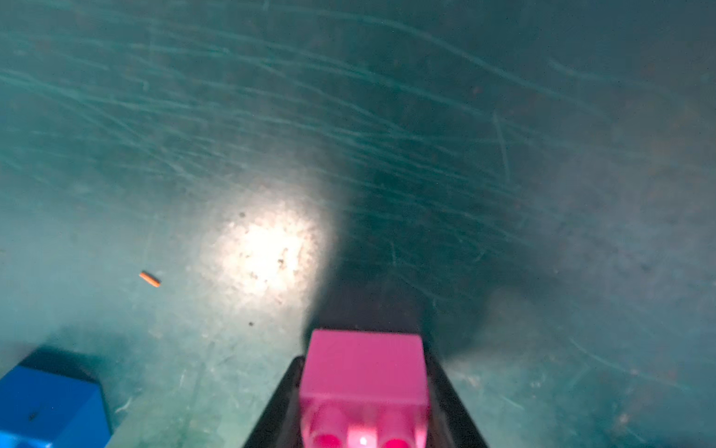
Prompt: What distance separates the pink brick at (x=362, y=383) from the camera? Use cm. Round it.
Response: Maybe 8 cm.

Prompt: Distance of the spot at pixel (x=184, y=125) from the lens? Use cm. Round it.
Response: I'd estimate 7 cm.

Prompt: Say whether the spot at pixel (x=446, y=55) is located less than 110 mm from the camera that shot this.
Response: yes

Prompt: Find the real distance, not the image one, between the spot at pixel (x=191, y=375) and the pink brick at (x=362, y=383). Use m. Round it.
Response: I get 0.07 m.

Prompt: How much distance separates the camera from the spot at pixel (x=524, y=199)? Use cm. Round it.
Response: The depth is 7 cm.

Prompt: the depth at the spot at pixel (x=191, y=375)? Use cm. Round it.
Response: Maybe 11 cm.

